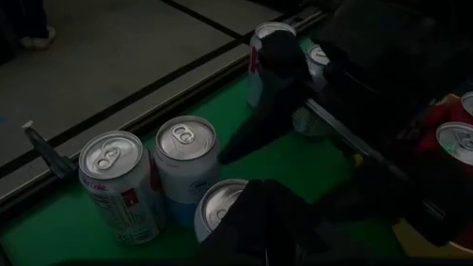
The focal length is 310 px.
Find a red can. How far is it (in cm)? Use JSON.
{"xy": [458, 139], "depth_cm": 27.6}
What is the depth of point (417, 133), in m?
0.323
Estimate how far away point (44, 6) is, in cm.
269.7
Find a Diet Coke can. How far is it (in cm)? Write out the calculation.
Location: (118, 173)
Edges: (94, 203), (155, 172)
Apparent span = √((155 − 94)² + (203 − 172)²) = 68 px
Real span ≈ 5.9 cm
Depth = focal length × real span / apparent span = 310 × 5.9 / 68 = 26.9 cm
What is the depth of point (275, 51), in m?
0.237
